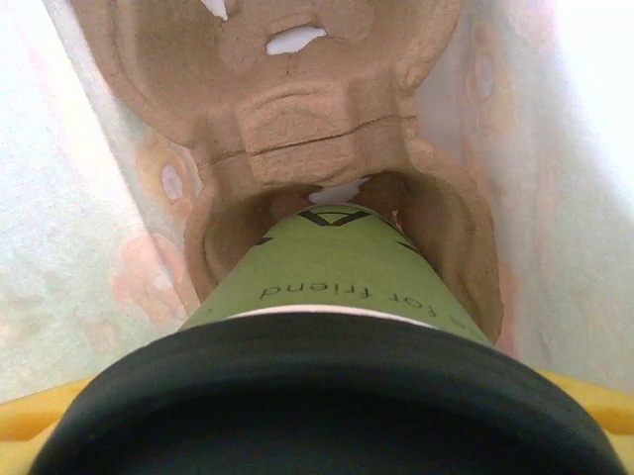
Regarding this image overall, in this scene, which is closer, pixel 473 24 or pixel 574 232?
pixel 473 24

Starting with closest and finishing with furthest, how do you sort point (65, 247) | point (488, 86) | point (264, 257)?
point (264, 257), point (488, 86), point (65, 247)

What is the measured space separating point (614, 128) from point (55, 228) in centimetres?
24.7

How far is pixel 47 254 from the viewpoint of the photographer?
19.7 cm

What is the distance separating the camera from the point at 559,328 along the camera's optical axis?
0.559 ft

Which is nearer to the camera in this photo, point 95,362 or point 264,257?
point 264,257

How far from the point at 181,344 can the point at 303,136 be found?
0.07 metres

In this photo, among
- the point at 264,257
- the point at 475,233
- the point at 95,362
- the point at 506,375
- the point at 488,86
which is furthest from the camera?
the point at 95,362

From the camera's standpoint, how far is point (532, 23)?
13.3cm

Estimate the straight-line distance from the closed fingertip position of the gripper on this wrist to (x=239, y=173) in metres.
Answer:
0.07

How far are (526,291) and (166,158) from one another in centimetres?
16.9

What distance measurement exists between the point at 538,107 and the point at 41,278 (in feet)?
0.81

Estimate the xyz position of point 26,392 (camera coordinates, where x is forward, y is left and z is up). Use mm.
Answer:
(236, 175, -94)

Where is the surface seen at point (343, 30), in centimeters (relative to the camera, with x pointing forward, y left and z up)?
(13.0, -1.0, 7.0)

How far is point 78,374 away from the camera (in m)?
0.23

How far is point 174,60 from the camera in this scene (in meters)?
0.12

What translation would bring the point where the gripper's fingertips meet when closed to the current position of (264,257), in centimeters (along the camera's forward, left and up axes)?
(0.5, 1.3, 3.0)

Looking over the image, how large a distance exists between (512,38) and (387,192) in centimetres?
6.9

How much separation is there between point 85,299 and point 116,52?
0.14m

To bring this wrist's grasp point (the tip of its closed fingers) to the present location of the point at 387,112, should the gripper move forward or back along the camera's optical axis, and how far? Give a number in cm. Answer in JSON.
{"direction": "forward", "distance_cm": 1.8}

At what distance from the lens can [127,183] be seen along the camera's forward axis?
0.17 meters

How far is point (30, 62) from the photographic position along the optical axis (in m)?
0.16

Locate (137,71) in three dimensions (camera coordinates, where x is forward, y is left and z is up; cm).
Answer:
(11.4, 5.2, 5.0)

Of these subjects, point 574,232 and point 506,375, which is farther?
point 574,232

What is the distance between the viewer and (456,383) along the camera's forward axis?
5.1 cm

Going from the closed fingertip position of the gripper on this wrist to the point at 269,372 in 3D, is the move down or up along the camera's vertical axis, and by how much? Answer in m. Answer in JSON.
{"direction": "up", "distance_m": 0.017}

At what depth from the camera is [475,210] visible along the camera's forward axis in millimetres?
117
